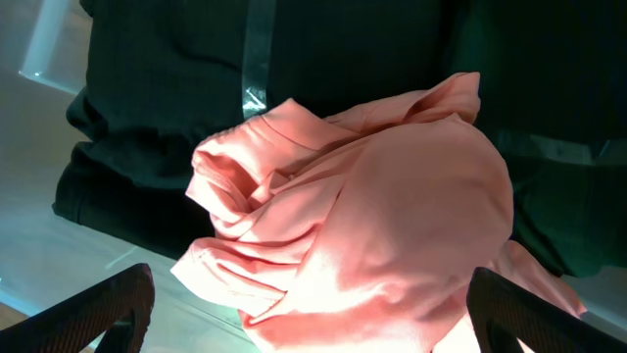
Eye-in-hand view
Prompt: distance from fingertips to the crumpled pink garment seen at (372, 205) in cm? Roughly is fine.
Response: 7

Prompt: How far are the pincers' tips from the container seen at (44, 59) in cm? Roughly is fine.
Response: 33

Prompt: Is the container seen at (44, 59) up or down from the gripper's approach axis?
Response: up

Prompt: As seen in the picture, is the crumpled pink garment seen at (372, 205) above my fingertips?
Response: yes

